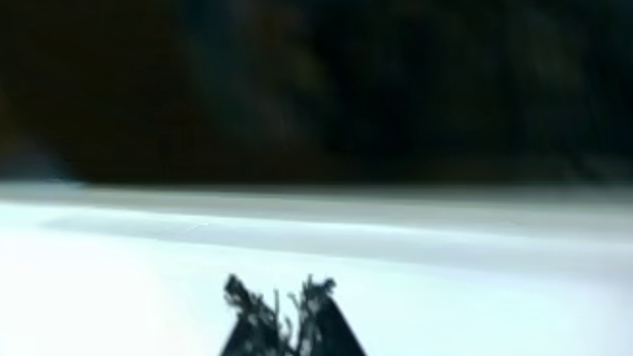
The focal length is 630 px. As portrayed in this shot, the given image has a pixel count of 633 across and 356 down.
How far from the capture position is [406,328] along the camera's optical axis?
1.731 ft

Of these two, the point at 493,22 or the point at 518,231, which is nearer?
the point at 518,231

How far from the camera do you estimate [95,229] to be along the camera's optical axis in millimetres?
667

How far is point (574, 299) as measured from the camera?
0.444 metres

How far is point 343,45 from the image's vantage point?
76.8 cm

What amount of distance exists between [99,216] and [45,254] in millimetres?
131

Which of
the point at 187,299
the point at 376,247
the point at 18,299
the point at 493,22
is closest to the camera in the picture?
the point at 376,247

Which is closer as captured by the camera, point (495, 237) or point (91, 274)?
point (495, 237)

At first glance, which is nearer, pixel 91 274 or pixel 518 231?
pixel 518 231

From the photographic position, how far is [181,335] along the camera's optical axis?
2.248 feet

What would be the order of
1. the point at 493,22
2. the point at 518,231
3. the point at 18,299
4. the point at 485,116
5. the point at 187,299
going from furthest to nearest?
the point at 18,299, the point at 485,116, the point at 493,22, the point at 187,299, the point at 518,231

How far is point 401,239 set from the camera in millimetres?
491

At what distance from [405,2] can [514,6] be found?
0.398 feet

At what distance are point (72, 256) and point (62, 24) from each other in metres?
0.362

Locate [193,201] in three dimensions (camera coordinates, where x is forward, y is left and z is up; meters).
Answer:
(0.602, 0.119, -0.022)

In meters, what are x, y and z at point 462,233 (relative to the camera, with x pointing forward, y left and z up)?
(0.466, -0.105, -0.039)

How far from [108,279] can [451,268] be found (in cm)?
40.1

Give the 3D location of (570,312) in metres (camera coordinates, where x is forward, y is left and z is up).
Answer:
(0.451, -0.174, -0.092)

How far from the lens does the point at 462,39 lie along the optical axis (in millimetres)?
719

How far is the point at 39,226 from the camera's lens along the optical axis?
71.4 centimetres

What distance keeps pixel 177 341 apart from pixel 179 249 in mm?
137

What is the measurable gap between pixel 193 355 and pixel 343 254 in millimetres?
268

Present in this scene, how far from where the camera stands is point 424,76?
29.50 inches
